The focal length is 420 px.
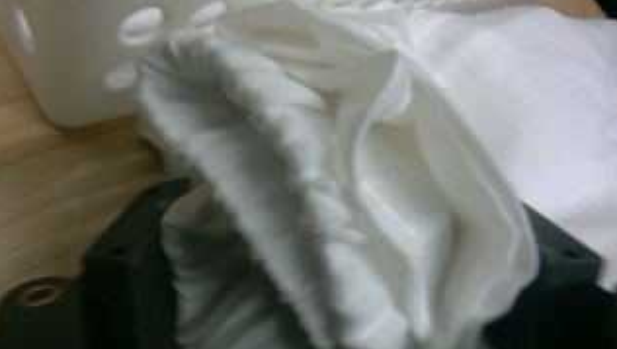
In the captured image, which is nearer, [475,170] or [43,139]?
[475,170]

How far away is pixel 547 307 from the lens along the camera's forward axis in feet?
0.225

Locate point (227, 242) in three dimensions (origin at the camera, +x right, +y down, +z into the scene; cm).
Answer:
(-1.5, 1.2, 7.5)

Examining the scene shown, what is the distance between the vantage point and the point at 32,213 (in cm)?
8.7

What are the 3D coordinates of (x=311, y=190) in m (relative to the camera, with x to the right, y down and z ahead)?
(0.000, 0.003, 0.066)

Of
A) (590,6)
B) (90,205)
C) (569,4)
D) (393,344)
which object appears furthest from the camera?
(590,6)

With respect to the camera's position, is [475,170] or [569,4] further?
[569,4]

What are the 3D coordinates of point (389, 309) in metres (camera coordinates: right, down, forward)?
(0.012, 0.021, 0.065)

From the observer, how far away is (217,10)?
3.03 inches

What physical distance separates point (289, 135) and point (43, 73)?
0.182 feet

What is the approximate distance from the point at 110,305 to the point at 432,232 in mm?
53

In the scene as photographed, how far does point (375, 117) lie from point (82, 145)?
0.072 m

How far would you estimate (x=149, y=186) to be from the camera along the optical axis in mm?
103

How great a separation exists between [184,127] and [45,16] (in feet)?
0.100

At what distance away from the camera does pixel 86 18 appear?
7.1cm

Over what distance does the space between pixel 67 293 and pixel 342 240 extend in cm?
4.3

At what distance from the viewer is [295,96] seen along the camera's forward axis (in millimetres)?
72

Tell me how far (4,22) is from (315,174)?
0.078m

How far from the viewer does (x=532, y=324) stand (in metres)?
0.070

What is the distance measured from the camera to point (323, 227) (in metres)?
0.065

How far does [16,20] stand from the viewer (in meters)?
0.082

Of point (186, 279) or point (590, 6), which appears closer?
point (186, 279)

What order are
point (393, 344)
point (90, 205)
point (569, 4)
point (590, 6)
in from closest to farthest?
1. point (393, 344)
2. point (90, 205)
3. point (569, 4)
4. point (590, 6)
